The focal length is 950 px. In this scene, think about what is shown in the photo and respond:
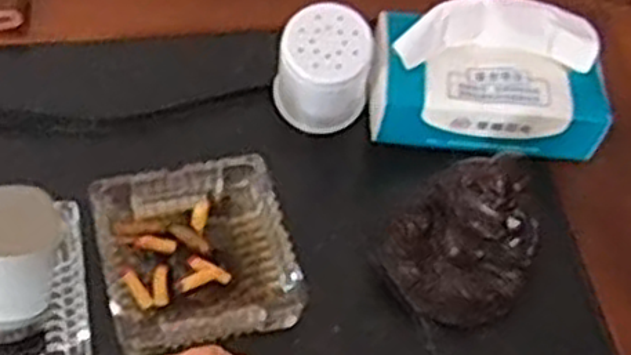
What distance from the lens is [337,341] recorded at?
0.61 m

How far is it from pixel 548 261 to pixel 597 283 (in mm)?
37

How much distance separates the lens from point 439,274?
0.62m

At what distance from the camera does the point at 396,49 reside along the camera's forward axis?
65.9cm

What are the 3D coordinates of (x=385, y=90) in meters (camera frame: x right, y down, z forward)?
(0.048, -0.060, 0.666)

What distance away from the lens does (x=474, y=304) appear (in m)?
0.62

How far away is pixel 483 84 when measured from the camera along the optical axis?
0.66m

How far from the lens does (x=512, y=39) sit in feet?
2.18

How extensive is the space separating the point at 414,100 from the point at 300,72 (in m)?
0.08

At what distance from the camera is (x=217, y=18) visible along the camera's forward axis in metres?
0.78

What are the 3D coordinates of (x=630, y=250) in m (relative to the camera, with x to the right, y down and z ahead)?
(0.215, 0.051, 0.670)

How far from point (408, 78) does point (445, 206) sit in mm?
100

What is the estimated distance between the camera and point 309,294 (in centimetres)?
61.8

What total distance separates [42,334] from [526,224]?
1.018 ft

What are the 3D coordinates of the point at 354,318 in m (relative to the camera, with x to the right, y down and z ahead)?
(0.025, 0.092, 0.618)

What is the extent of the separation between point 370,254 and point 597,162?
19.1 cm

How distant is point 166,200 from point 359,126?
157mm

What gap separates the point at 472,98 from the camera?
661 millimetres
